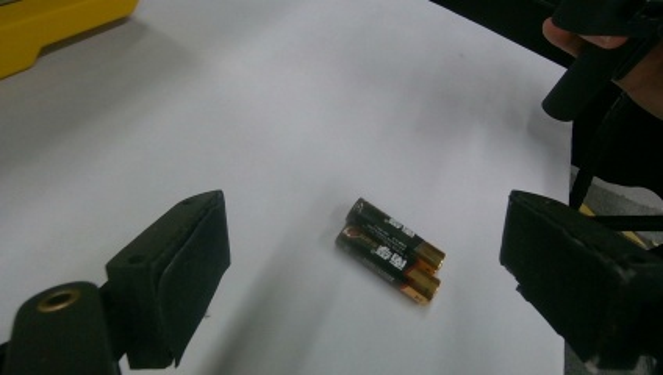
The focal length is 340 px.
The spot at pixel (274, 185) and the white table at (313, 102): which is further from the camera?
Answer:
white table at (313, 102)
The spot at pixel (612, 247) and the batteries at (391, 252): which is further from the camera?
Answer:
batteries at (391, 252)
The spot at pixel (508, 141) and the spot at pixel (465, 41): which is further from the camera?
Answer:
spot at pixel (465, 41)
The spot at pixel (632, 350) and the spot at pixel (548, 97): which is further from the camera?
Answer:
spot at pixel (548, 97)
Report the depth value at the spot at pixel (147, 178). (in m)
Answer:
0.159
